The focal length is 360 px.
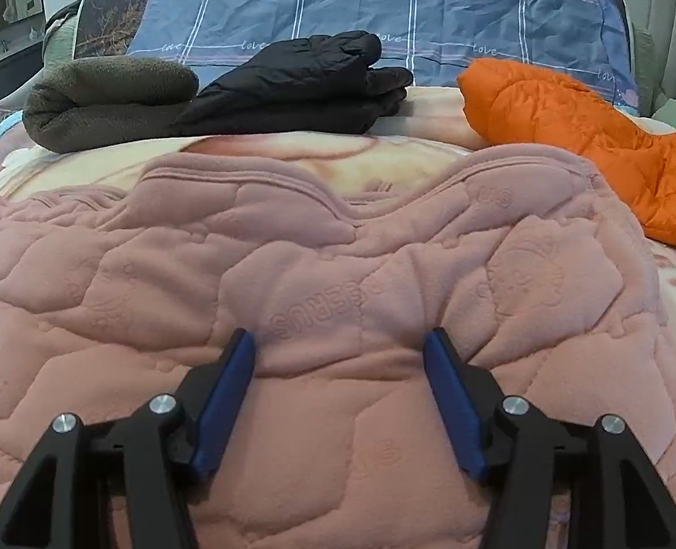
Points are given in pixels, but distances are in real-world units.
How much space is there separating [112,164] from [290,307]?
0.307 meters

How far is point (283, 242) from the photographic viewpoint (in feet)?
0.406

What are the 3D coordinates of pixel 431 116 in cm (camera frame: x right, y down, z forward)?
(13.8, -23.1, 46.9)

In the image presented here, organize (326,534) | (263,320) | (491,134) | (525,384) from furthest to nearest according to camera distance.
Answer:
(491,134), (263,320), (525,384), (326,534)

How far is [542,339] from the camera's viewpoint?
0.094 meters

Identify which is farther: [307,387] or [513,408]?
[307,387]

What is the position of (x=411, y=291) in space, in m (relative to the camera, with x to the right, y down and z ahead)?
(0.024, 0.006, 0.112)

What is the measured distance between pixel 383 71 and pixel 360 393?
1.268 feet

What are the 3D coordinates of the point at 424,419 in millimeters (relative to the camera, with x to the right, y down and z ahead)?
(25, 42, 93)

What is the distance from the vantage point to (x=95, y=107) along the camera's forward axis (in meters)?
0.351

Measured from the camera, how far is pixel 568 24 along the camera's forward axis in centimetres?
65.0

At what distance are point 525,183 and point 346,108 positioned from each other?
266 millimetres

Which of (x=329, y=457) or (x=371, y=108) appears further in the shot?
(x=371, y=108)

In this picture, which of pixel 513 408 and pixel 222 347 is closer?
pixel 513 408

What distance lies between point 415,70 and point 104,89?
67.9 centimetres

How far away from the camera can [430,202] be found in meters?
0.127

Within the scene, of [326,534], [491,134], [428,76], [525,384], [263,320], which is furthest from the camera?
[428,76]

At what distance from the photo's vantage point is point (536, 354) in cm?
9.5

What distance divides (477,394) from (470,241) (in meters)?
0.057

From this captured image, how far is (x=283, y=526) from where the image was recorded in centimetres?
6.9

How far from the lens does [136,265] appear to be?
110 millimetres

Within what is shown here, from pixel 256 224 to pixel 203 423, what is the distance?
73 mm

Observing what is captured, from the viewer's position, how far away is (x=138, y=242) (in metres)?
0.116
